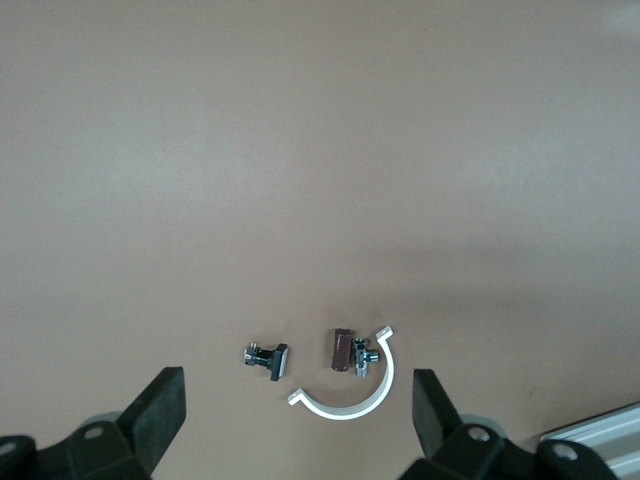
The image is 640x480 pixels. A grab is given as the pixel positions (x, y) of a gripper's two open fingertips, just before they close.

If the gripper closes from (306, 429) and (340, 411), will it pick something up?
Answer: No

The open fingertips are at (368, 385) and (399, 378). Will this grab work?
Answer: Yes

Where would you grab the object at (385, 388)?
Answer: [[359, 387], [377, 416]]

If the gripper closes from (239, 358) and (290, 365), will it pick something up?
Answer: Yes

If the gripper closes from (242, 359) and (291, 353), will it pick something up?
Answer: Yes

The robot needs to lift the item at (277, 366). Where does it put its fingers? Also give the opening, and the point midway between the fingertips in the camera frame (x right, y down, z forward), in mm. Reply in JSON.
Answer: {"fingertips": [[242, 358], [291, 355]], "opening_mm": 78, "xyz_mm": [-89, 178, 611]}

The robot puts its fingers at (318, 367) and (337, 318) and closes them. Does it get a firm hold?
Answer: No

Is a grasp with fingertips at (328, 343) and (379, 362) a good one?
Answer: Yes

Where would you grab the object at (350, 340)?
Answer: [[346, 326], [353, 377]]

